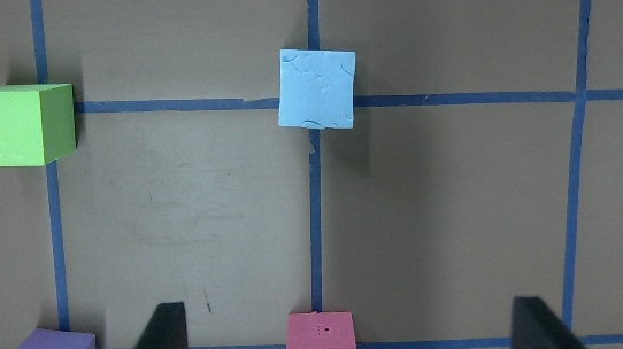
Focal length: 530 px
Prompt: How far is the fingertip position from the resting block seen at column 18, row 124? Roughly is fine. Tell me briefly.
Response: 358 millimeters in a straight line.

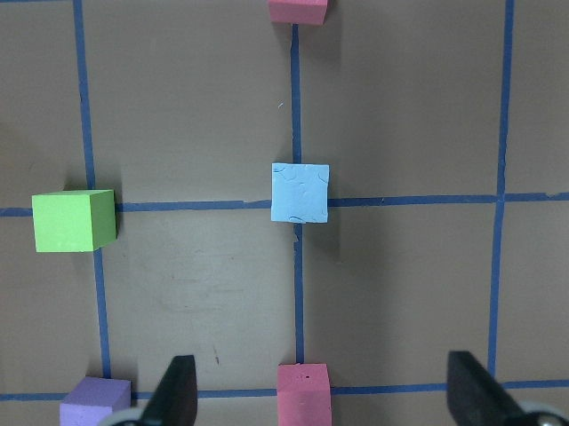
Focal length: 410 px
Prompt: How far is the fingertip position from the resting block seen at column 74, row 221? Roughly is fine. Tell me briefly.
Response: 361 millimeters in a straight line.

